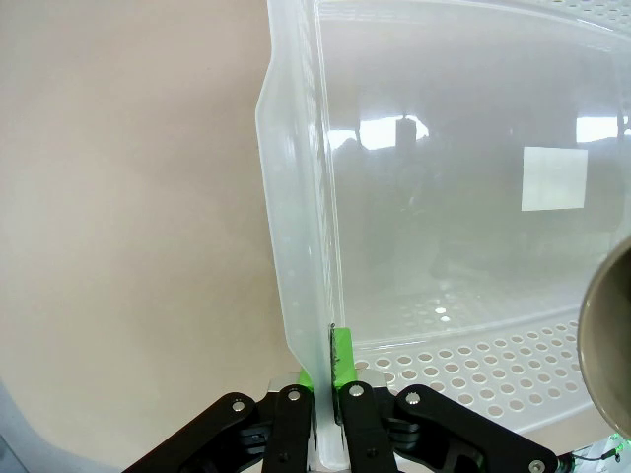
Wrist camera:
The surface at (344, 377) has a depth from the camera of 0.111m.
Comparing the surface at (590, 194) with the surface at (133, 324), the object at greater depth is the surface at (133, 324).
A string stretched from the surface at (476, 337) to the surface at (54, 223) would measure 0.308m.
